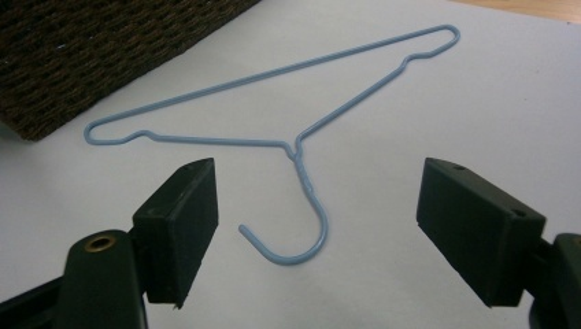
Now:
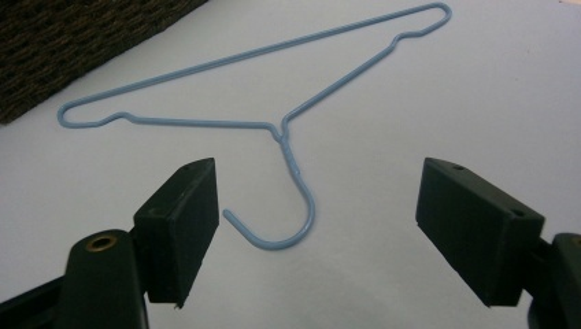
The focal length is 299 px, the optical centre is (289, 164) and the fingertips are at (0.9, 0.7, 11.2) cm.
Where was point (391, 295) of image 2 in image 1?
[402, 310]
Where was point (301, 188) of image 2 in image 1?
[314, 205]
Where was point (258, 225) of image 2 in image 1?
[272, 240]
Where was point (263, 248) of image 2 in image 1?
[278, 263]
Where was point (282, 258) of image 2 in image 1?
[296, 273]
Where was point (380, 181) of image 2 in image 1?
[391, 199]
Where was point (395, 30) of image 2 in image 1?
[405, 52]
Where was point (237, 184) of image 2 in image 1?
[253, 200]
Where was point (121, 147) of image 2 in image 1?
[142, 163]
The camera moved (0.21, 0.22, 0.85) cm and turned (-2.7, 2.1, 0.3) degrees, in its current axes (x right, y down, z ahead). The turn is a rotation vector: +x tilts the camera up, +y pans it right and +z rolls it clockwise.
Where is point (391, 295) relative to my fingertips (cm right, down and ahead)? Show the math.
Same point in image 1: (402, 310)
Lens distortion: small
Without the rotation = (402, 310) rotated by (2.7, -2.1, -0.3) degrees = (388, 291)
Disparity in y = 291 - 295 = -4 px, too small to triangulate
Depth by eye ≈ 15.9 cm
Right of the camera = (x - centre x) * depth / focal length = (391 - 289) * 15.9 / 299 = 5.4 cm
Down from the camera = (y - centre y) * depth / focal length = (295 - 164) * 15.9 / 299 = 7.0 cm
From the fingertips = (right, down, depth) - fingertips = (5.4, 7.0, 15.9) - (0.9, 0.7, 11.2) = (4.5, 6.3, 4.7) cm
Is that point where the fingertips would close? no
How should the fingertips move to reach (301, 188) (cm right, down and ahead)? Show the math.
Same point in image 1: (314, 205)
Lens distortion: small
Without the rotation = (314, 205) rotated by (2.7, -2.1, -0.3) degrees = (303, 191)
Disparity in y = 191 - 188 = 3 px, too small to triangulate
Depth by eye ≈ 20.4 cm
Right of the camera = (x - centre x) * depth / focal length = (301 - 289) * 20.4 / 299 = 0.8 cm
Down from the camera = (y - centre y) * depth / focal length = (188 - 164) * 20.4 / 299 = 1.6 cm
From the fingertips = (right, down, depth) - fingertips = (0.8, 1.6, 20.4) - (0.9, 0.7, 11.2) = (-0.1, 0.9, 9.2) cm
Is that point where the fingertips would close? no
